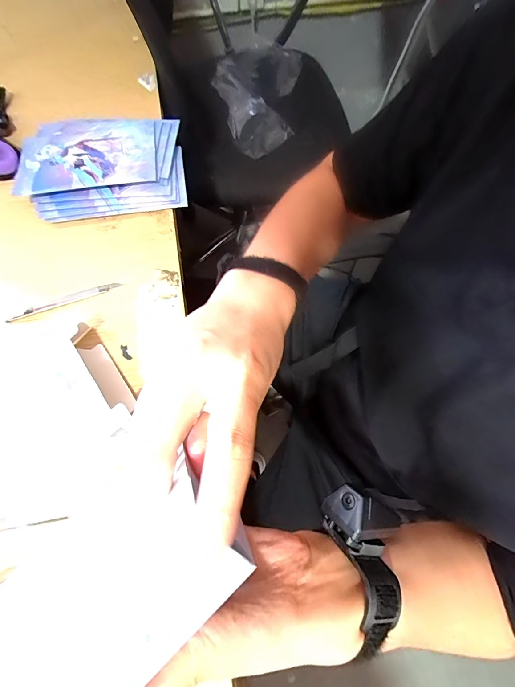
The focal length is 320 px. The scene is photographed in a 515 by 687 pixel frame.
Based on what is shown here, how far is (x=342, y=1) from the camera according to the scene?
1144 mm

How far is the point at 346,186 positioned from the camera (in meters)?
0.328

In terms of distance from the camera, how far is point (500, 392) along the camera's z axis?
0.229 meters

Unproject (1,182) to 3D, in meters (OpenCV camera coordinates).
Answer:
(-0.388, -0.243, 0.472)

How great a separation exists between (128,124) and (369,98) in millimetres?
1605

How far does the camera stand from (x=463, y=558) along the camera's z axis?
11.19 inches

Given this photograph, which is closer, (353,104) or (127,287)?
(127,287)

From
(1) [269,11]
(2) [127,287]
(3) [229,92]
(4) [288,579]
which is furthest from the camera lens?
(1) [269,11]

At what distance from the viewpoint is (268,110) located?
78.5cm

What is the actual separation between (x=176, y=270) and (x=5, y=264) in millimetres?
244

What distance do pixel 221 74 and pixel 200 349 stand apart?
84.1 cm

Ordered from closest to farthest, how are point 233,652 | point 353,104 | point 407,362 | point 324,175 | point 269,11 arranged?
1. point 233,652
2. point 407,362
3. point 324,175
4. point 269,11
5. point 353,104

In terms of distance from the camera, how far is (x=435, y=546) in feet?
0.939

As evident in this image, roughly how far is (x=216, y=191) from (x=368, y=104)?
52.89 inches

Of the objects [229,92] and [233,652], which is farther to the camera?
[229,92]

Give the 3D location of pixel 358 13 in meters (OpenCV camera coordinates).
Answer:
(0.400, -1.311, 1.246)

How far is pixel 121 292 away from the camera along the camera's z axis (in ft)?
1.365

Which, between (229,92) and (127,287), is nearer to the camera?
(127,287)

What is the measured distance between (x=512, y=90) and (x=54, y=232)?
515mm

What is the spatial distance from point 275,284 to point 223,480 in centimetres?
16.6

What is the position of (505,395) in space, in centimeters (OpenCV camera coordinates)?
(17.5, 3.6, 22.5)

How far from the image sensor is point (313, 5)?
1076 millimetres

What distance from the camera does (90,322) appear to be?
1.315 ft
